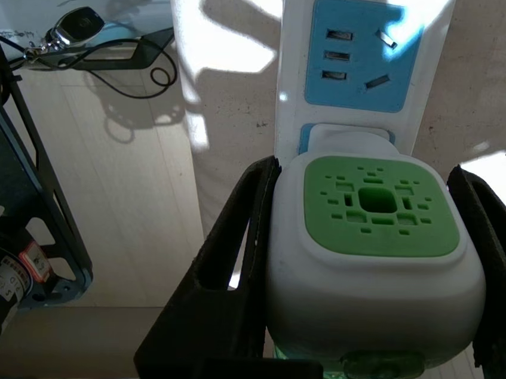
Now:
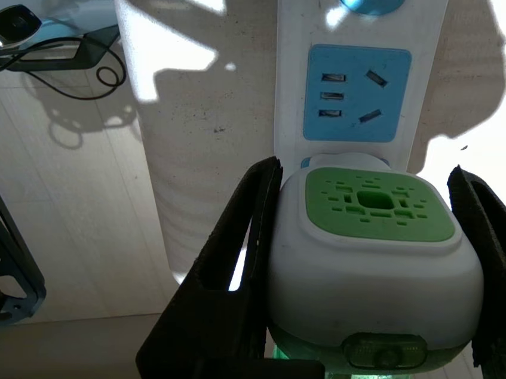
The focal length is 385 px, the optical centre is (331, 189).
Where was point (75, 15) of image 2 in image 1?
[135, 18]
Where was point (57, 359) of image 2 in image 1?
[99, 342]
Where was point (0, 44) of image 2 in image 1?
[68, 42]
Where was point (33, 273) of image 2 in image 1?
[83, 257]
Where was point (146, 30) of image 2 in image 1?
[198, 25]
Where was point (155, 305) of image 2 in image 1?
hidden
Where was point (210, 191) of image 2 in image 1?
hidden
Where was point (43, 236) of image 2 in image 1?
[94, 225]
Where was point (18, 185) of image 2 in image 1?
[75, 176]
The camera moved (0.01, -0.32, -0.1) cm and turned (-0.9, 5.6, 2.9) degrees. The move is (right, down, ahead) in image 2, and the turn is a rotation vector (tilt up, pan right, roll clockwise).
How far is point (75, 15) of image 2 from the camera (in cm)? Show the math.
In image 1: (135, 18)
Lens distortion: small
Without the rotation = (135, 18) rotated by (0.9, -5.6, -2.9) degrees = (74, 12)
Parallax in y = 12 - 15 = -3 px, too small to triangulate
Depth ≈ 62.6 cm
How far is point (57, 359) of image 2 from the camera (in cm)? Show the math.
In image 1: (99, 342)
Lens distortion: too large to triangulate
Depth ≈ 136.6 cm
